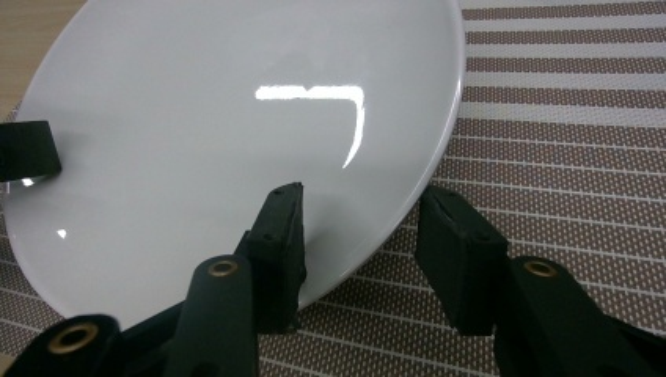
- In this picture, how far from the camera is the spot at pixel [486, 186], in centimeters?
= 15.2
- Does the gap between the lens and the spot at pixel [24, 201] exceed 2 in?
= yes
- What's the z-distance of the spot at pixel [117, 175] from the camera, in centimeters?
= 15.1
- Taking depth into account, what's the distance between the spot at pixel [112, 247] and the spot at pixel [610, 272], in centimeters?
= 18.3
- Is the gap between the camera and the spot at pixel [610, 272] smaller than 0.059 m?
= no
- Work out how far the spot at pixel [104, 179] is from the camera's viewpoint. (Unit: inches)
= 5.9
